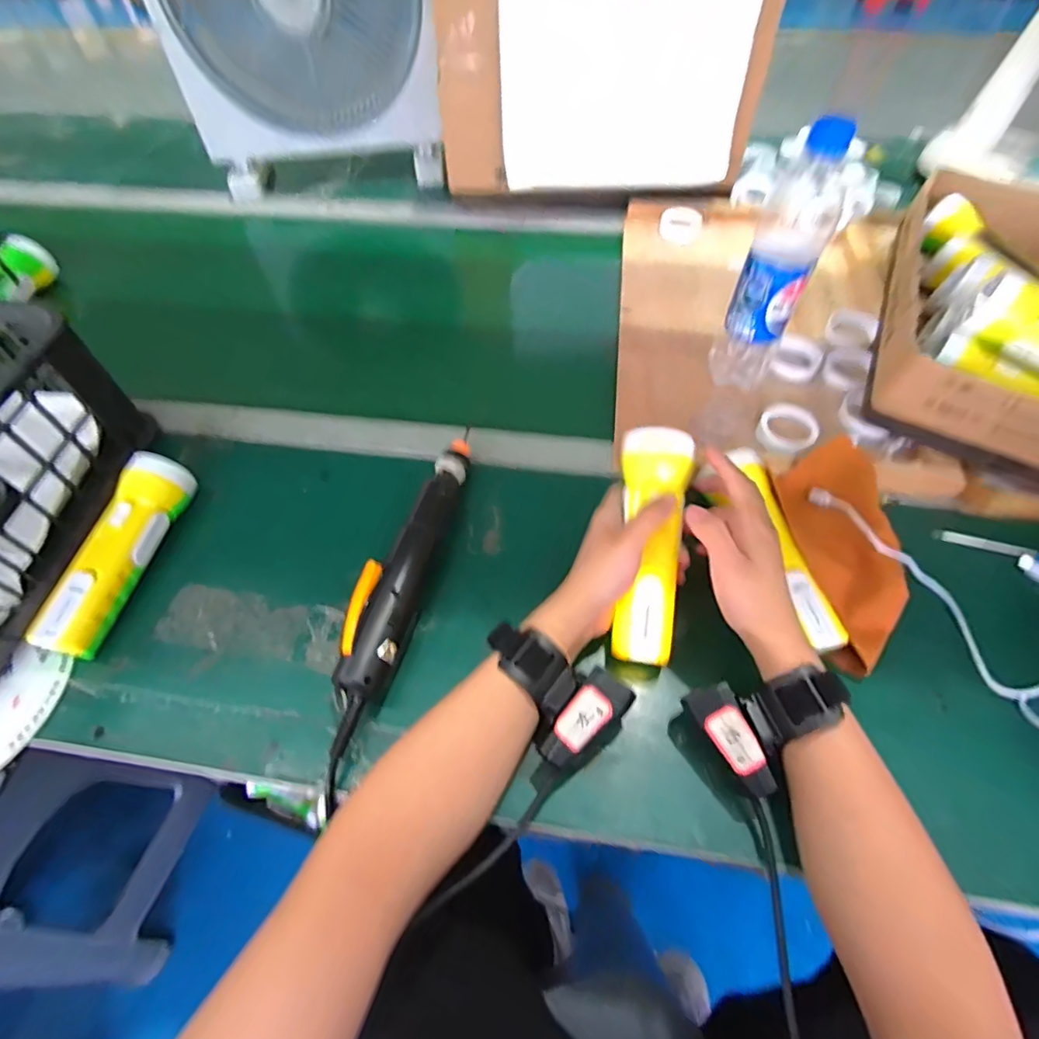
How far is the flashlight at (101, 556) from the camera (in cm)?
44.4
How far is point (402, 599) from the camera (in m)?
0.40
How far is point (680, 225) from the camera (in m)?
0.72
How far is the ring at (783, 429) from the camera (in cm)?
50.8
